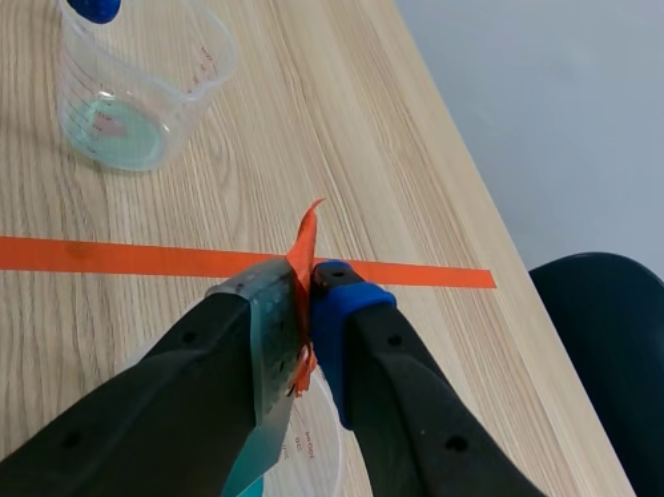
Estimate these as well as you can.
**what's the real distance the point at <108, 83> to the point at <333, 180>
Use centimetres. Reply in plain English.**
The distance from the point at <108, 83> to the point at <333, 180> is 20 centimeters.

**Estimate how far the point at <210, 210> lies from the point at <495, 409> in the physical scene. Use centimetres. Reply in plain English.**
A straight line from the point at <495, 409> to the point at <210, 210> would be 26 centimeters long.

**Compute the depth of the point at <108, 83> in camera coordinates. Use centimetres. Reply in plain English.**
From the lens, the point at <108, 83> is about 27 centimeters away.

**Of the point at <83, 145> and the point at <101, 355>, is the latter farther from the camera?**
nope

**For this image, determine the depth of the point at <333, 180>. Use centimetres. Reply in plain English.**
From the lens, the point at <333, 180> is about 44 centimeters away.

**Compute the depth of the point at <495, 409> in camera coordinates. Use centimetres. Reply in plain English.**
In this image, the depth of the point at <495, 409> is roughly 39 centimeters.

